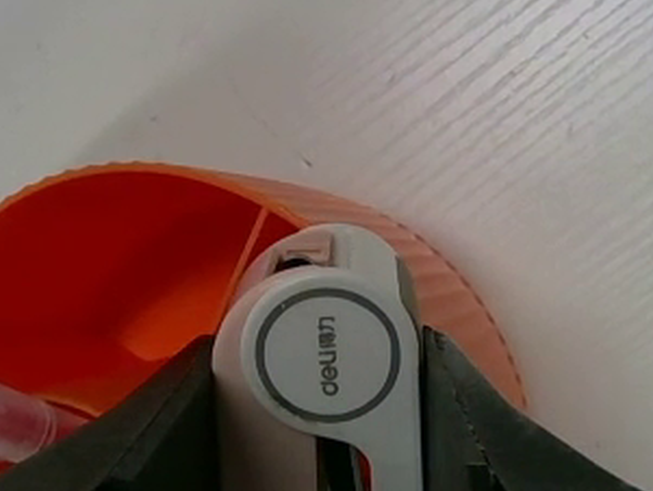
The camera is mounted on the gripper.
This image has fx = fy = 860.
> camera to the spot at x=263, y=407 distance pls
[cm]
13.1 cm
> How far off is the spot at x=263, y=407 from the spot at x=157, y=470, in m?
0.039 m
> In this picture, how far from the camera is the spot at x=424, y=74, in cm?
25.1 cm
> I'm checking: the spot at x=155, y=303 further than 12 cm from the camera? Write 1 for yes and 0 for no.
1
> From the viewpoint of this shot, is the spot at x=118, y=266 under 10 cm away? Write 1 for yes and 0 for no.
0
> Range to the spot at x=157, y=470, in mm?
92 mm
